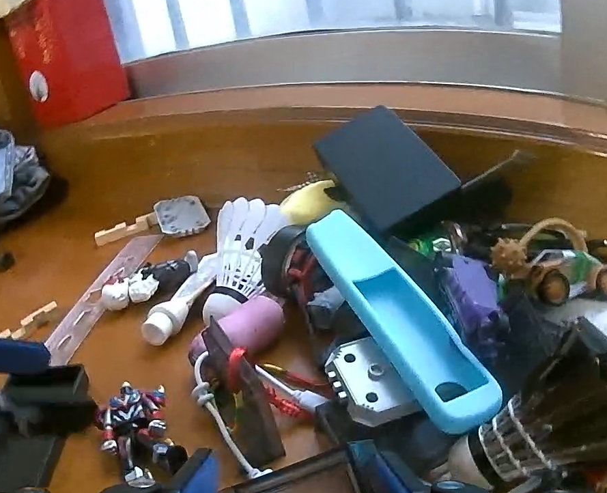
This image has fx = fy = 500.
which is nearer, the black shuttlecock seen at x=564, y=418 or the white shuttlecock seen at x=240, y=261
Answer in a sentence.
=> Looking at the black shuttlecock seen at x=564, y=418 and the white shuttlecock seen at x=240, y=261, the camera sits closer to the black shuttlecock.
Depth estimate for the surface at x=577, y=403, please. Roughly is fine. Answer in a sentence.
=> Along the camera's viewing axis, the surface at x=577, y=403 is 15 cm out.
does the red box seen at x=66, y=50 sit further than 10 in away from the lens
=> Yes.
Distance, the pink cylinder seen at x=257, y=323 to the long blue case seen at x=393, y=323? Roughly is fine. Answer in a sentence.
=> From the pink cylinder seen at x=257, y=323 to the long blue case seen at x=393, y=323 it is 8 cm.
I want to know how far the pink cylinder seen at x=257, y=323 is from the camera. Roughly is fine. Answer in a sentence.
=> From the viewpoint of this photo, the pink cylinder seen at x=257, y=323 is 28 cm away.
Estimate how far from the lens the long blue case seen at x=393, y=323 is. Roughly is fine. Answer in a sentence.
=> Relative to the camera, the long blue case seen at x=393, y=323 sits at a depth of 23 cm.
